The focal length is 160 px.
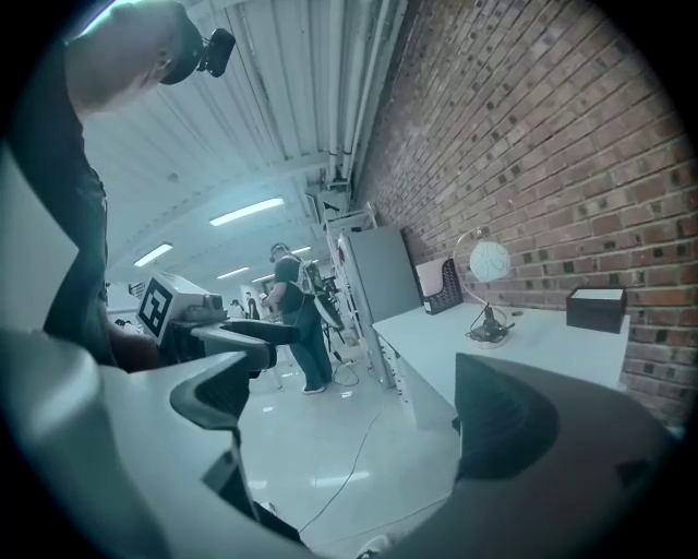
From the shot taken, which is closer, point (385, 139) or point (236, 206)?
point (385, 139)

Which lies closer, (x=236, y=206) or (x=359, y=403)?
(x=359, y=403)

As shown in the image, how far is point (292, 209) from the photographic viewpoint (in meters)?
3.162

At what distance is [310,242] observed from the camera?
3818mm

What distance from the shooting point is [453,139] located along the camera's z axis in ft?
2.043

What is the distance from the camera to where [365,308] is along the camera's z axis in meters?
1.385

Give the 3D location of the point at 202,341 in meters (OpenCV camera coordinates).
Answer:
(-0.139, 0.059, 0.121)

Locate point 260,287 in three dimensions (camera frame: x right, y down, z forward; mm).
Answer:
(-2147, 218, 3722)

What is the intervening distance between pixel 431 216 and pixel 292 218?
3262 mm

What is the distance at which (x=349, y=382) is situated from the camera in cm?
165.0

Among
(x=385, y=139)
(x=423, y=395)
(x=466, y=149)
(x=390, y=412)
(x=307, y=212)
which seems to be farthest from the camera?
(x=307, y=212)

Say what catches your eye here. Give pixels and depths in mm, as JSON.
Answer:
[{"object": "lamp", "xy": [490, 261], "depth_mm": 396}]

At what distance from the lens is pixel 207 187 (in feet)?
5.567

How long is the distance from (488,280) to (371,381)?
1.574 metres

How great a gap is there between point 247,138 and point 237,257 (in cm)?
304.2

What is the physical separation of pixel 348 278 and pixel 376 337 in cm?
67.5

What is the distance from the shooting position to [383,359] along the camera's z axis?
53.34 inches

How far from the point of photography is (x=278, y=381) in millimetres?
1852
